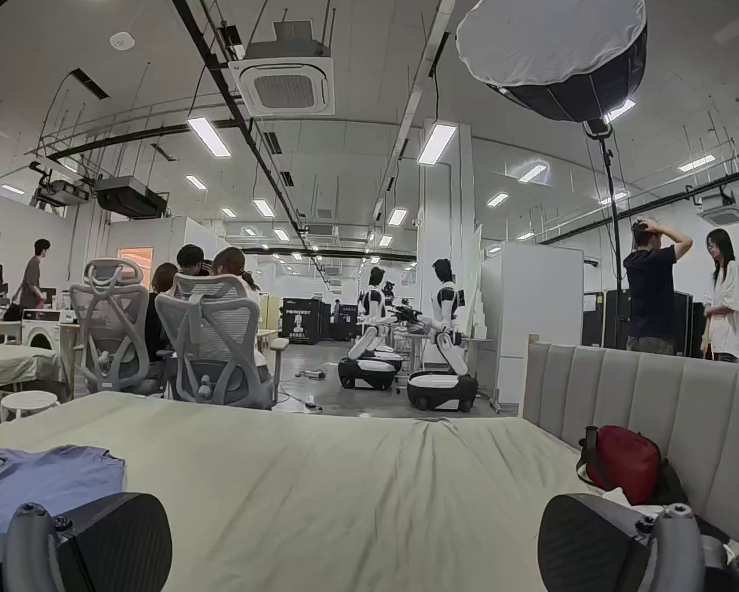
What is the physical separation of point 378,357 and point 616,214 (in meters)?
3.482

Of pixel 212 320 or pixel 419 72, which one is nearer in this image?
pixel 212 320

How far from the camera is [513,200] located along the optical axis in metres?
8.089

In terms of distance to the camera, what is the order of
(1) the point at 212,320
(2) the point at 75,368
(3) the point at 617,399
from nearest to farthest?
(3) the point at 617,399 < (1) the point at 212,320 < (2) the point at 75,368

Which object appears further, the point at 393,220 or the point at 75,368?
the point at 393,220

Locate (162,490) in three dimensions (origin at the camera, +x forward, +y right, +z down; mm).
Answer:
(537, -454, 413)

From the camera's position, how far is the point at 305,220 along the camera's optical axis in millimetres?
8857

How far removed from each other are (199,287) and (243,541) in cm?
107.5

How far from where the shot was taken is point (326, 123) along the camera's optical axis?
651.9 cm

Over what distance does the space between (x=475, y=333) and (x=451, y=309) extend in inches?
30.43

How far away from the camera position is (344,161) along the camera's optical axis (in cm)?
776.3

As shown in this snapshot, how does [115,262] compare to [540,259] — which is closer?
[115,262]

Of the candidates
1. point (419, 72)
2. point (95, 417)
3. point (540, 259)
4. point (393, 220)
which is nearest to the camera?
point (95, 417)

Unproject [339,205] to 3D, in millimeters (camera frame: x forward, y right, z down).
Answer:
(8761, -801, -2458)

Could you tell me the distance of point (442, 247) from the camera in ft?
20.835

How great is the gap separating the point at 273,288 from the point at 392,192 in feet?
12.802

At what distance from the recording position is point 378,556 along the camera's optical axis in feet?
1.432

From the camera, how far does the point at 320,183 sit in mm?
8579

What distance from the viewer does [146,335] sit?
5.393 feet

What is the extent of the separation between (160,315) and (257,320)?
45.9 cm

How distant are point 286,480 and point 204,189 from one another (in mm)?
8953

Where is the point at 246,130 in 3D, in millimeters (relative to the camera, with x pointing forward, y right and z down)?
(4318, -1774, -2495)

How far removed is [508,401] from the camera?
313.1cm
